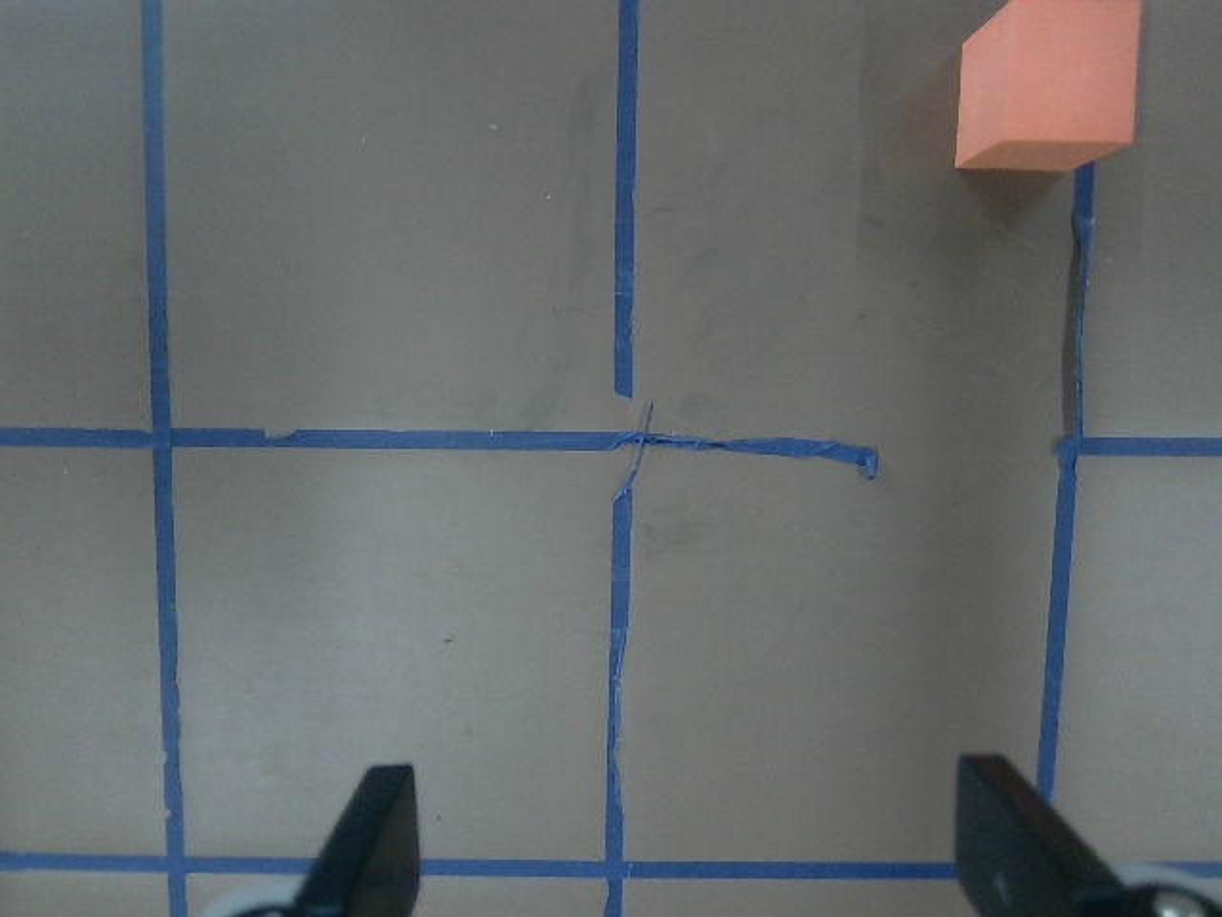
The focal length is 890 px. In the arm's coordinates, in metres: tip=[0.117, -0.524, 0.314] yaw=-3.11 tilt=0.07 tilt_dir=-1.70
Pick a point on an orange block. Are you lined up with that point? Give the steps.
Orange block: pixel (1051, 65)
Spot straight below the gripper: (636, 548)
Offset right in the picture ~ 0.188 m
Offset up in the picture ~ 0.224 m
Picture right, in the arm's axes = (cos(yaw), sin(yaw)) = (cos(-3.11), sin(-3.11)) = (-1.000, -0.032)
Picture up, in the arm's axes = (-sin(yaw), cos(yaw)) = (0.032, -1.000)
Move = offset right * picture right + offset up * picture up = 0.188 * (-1.000, -0.032) + 0.224 * (0.032, -1.000) = (-0.181, -0.230) m
New position = tip + move = (0.117, -0.524) + (-0.181, -0.230) = (-0.064, -0.754) m
Length of the move = sqrt((-0.181)**2 + (-0.230)**2) = 0.293 m
Lined up (within 0.02 m)? 0.293 >= 0.02, so no
